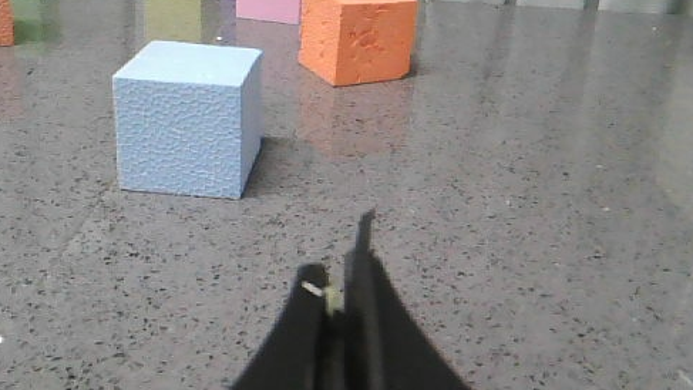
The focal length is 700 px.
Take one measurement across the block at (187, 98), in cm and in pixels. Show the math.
Physical size ≈ 8.0 cm
Endpoints: (187, 43), (187, 194)
Size in pixels = 194 − 43 = 151 px
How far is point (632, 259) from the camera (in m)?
0.313
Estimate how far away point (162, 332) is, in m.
0.251
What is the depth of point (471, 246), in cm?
31.4
